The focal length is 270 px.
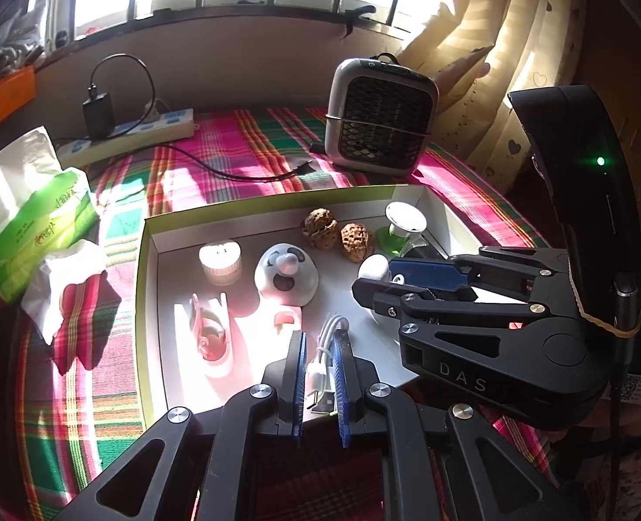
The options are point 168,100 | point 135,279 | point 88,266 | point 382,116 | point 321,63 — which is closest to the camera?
point 135,279

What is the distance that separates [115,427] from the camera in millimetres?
95

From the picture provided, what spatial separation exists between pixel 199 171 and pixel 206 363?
216 mm

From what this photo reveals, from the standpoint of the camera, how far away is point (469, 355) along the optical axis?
2.94 inches

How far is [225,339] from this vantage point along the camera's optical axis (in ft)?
0.42

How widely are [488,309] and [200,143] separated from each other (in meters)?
0.37

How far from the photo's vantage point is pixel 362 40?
44.5 cm

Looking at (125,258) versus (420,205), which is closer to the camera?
(125,258)

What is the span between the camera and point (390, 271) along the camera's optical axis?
17.9 centimetres

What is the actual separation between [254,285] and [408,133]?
0.23 metres

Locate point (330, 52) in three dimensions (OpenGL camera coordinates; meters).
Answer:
(0.022, 0.444, -0.450)

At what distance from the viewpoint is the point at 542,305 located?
82 mm

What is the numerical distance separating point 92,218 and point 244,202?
6.34 inches

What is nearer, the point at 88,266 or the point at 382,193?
the point at 88,266

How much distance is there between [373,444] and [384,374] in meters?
0.09

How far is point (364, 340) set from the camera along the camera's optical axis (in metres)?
0.16

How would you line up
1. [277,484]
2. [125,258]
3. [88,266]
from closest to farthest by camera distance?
[277,484]
[88,266]
[125,258]

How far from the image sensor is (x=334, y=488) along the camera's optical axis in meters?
0.10

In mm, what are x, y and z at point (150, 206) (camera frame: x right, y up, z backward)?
(-160, 52, -214)

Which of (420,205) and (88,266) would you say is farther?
(420,205)

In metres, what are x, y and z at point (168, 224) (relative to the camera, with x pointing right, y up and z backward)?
(-0.105, 0.026, -0.165)

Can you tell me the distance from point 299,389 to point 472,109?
815 millimetres

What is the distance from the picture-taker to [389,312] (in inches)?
5.36
